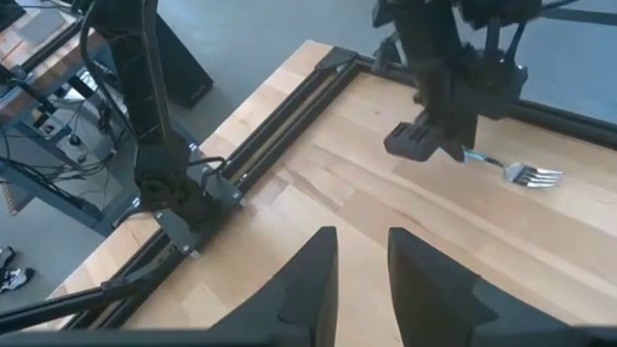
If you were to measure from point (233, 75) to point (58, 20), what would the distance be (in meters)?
0.991

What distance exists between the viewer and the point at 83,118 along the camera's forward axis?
2965 mm

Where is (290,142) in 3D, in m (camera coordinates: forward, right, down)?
(0.655, -0.029, -0.050)

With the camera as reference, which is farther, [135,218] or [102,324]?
[135,218]

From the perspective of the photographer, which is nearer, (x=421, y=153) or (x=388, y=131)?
(x=421, y=153)

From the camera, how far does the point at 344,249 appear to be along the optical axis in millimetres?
500

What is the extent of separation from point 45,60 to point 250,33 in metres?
1.417

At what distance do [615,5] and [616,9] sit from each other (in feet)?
0.078

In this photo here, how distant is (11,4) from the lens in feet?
6.603

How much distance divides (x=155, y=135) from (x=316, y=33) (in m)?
2.073

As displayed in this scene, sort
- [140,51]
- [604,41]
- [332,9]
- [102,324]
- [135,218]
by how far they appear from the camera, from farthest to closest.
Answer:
[332,9] → [604,41] → [135,218] → [102,324] → [140,51]

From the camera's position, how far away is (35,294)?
1.992 meters

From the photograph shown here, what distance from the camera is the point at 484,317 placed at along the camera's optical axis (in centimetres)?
6.0

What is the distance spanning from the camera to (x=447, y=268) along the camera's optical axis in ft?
0.255

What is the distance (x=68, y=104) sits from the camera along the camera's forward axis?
9.744ft

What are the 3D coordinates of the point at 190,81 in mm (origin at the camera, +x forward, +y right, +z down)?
(2417, -698, -546)

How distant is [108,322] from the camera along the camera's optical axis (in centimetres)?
57.2

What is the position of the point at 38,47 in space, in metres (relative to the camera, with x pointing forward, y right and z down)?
(1.590, -1.040, -0.483)

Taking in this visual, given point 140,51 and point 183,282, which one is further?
point 183,282

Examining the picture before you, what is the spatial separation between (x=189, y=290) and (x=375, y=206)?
28.7cm

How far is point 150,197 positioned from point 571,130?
1.780 feet

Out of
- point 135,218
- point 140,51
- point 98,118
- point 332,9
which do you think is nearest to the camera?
point 140,51

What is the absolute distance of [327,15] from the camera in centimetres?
246.1
